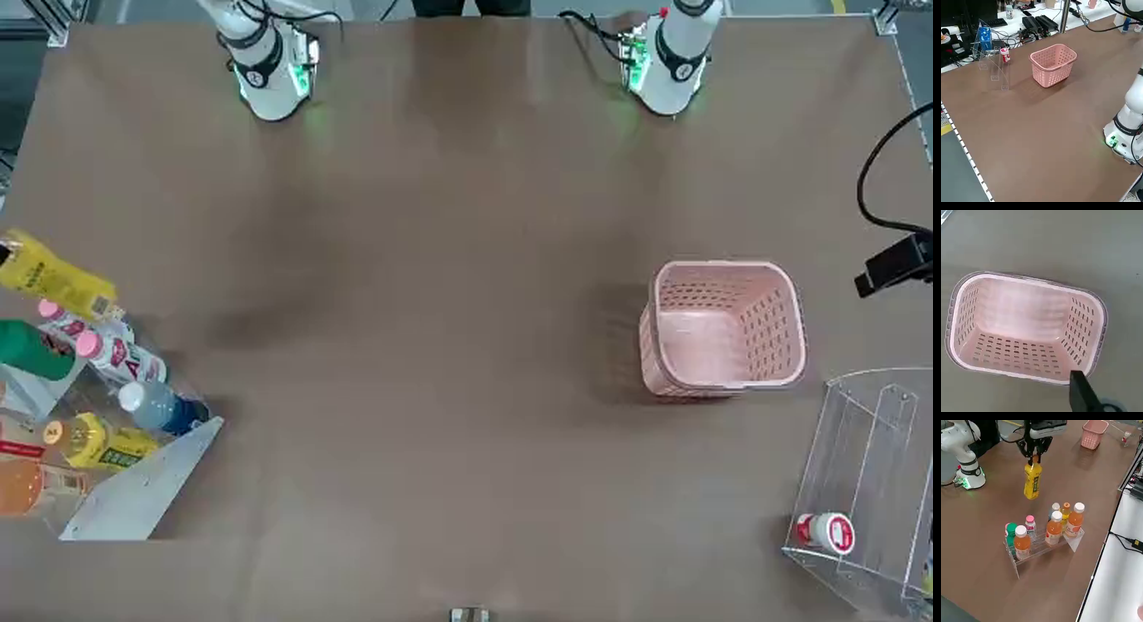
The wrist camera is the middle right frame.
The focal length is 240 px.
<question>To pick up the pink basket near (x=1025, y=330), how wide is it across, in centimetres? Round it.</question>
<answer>20 cm</answer>
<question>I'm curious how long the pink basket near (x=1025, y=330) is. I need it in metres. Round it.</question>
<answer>0.30 m</answer>
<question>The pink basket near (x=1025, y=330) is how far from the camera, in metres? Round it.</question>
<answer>0.63 m</answer>
